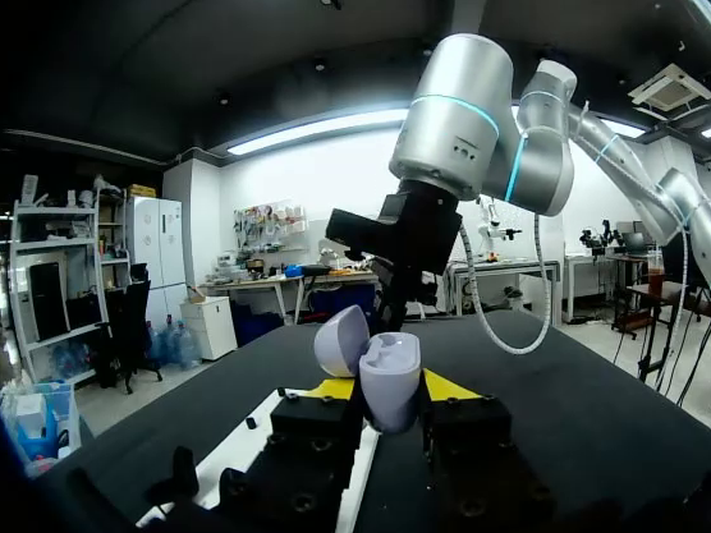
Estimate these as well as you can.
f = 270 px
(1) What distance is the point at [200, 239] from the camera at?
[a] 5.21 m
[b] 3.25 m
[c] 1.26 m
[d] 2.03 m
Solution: b
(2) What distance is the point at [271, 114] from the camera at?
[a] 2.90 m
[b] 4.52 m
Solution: a
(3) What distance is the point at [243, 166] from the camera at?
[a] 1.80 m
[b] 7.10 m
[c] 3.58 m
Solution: c
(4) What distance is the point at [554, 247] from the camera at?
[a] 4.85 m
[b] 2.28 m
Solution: b
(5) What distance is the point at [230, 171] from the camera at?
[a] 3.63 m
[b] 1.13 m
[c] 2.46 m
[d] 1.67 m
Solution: a
